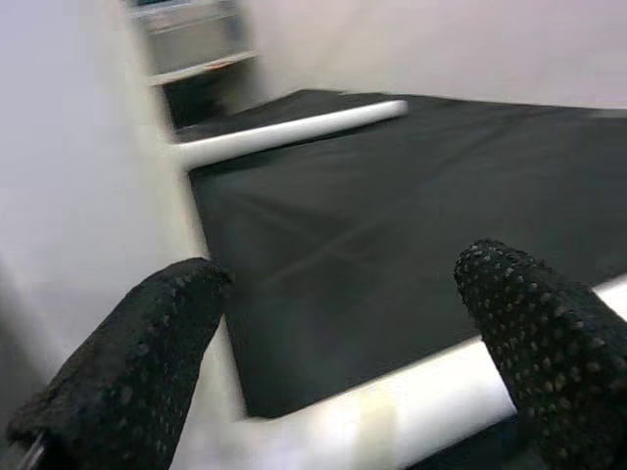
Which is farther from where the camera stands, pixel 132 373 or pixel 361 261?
pixel 361 261

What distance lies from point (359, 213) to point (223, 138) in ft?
1.100

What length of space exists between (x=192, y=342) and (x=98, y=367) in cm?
2.1

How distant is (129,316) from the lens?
6.8 centimetres

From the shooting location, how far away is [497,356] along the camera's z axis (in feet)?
0.272

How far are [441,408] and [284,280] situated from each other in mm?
174

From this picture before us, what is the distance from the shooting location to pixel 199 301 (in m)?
0.083

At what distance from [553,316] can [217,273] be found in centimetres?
7.0

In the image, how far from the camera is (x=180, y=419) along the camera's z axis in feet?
0.234

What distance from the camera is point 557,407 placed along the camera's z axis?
0.066 meters

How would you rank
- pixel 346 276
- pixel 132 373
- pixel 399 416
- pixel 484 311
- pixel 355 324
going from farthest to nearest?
pixel 346 276 → pixel 355 324 → pixel 399 416 → pixel 484 311 → pixel 132 373

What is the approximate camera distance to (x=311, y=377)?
23.0 cm

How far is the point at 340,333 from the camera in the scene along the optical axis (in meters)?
0.260

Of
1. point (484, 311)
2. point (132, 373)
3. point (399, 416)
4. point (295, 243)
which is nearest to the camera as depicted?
point (132, 373)

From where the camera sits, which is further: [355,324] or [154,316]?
[355,324]

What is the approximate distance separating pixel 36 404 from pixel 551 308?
0.080 m

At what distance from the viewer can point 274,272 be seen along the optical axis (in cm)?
33.7

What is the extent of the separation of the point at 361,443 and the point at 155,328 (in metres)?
0.134

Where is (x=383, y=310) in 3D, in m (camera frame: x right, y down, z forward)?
(0.045, 0.052, 0.272)

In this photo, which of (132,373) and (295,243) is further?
(295,243)

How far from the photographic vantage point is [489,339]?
8.6 centimetres

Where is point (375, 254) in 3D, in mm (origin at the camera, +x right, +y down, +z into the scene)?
(49, 16, 336)

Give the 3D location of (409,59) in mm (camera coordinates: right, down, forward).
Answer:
(176, -338, 773)
